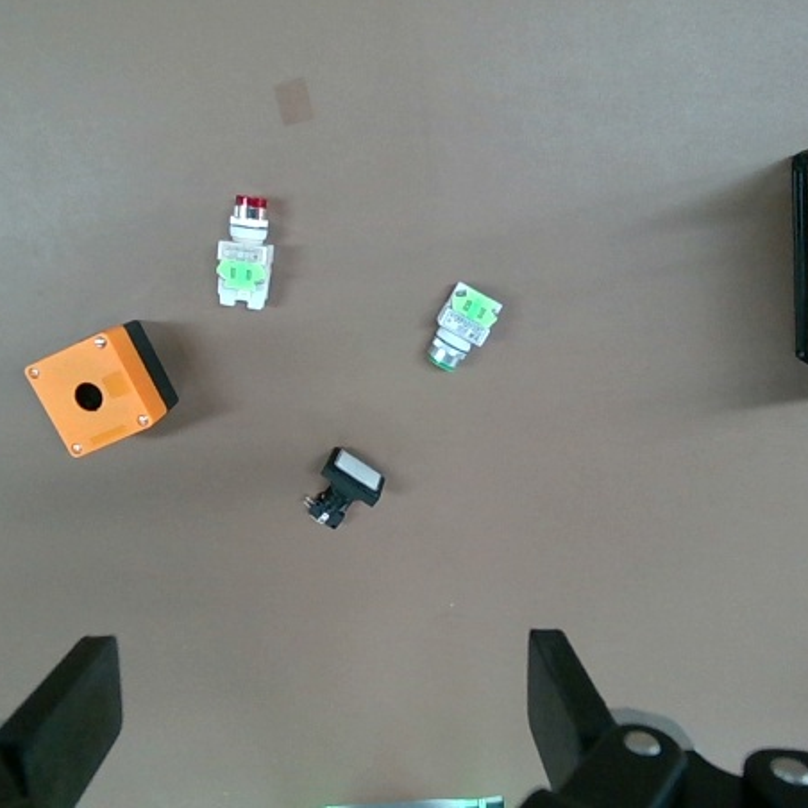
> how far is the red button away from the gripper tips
Around 0.394 meters.
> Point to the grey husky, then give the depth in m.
Not in this picture.
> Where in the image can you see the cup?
Not in the image.
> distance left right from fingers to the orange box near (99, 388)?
0.190 meters left.
